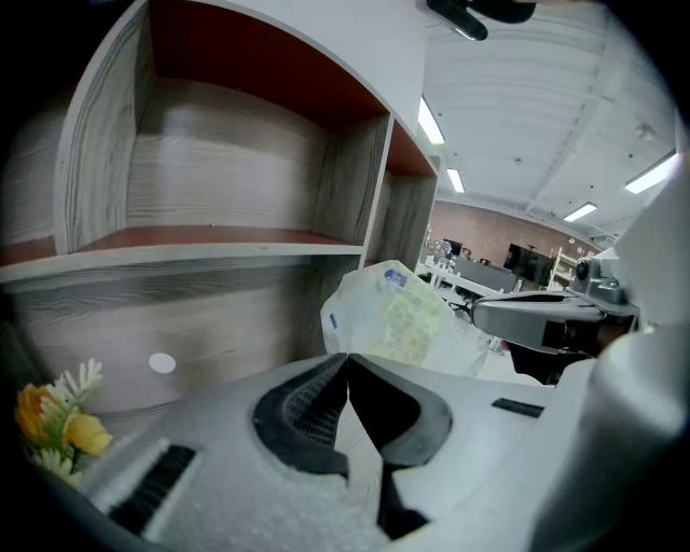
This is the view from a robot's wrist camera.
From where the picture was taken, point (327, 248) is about 0.181 m away.
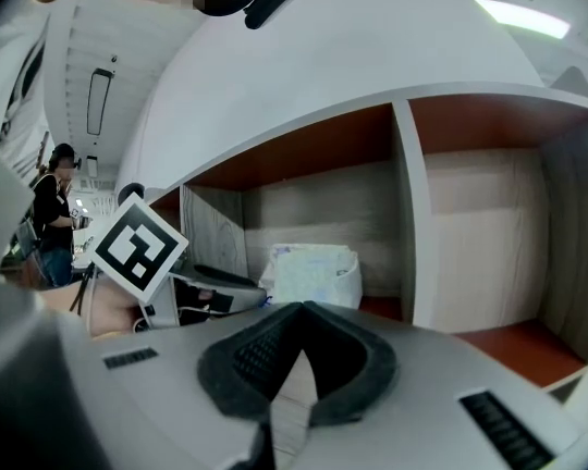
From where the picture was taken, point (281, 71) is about 0.260 m away.
